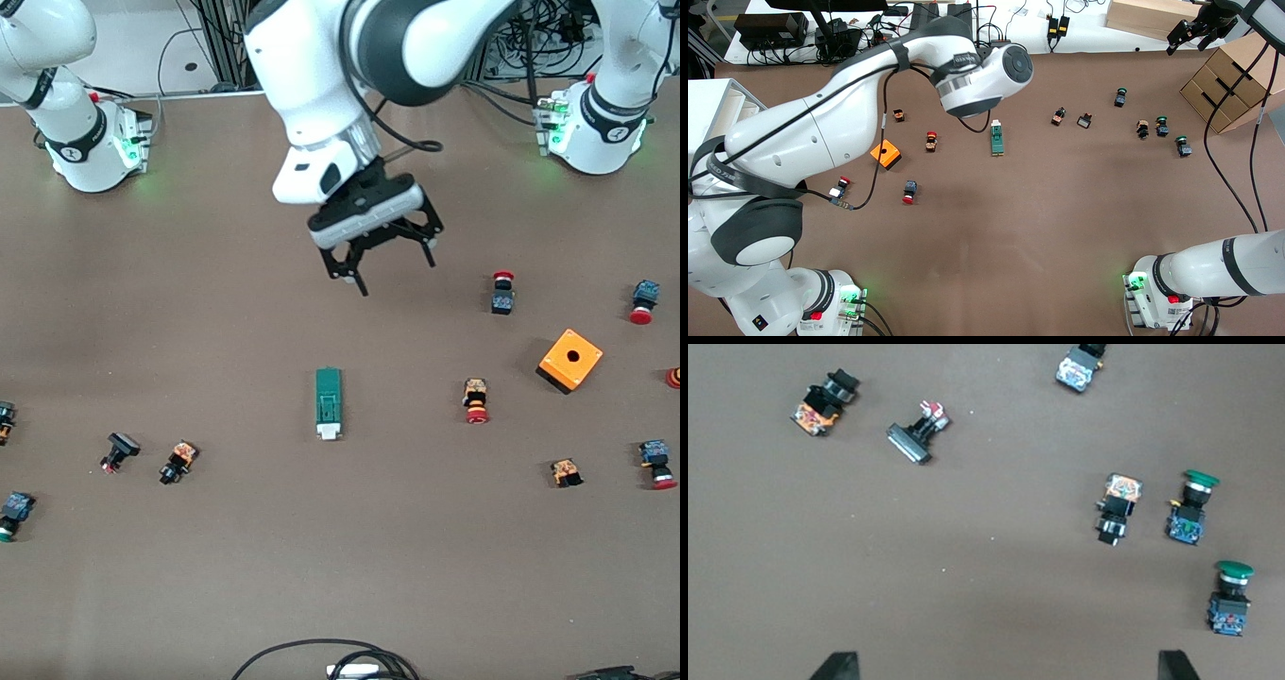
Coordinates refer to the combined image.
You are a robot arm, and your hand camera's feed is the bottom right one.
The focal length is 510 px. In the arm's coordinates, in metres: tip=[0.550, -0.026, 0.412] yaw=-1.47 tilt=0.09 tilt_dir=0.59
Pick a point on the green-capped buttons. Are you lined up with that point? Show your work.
Green-capped buttons: at (1198, 505)
Where the gripper would land: (1045, 519)
Error right in the picture ≈ 0.172 m
Error up in the picture ≈ 0.018 m
Picture right, in the arm's axes = (cos(yaw), sin(yaw)) = (cos(-1.47), sin(-1.47)) = (0.101, -0.995)
Picture up, in the arm's axes = (-sin(yaw), cos(yaw)) = (0.995, 0.101)
Move = error right × picture right + error up × picture up = 0.172 × (0.101, -0.995) + 0.018 × (0.995, 0.101) = (0.035, -0.169) m
Target = tip + move = (0.550, -0.026) + (0.035, -0.169) = (0.585, -0.195) m
Length of the move = √(0.035² + (-0.169)²) = 0.173 m
Lined up (within 0.02 m)? 0.173 ≥ 0.02, so no
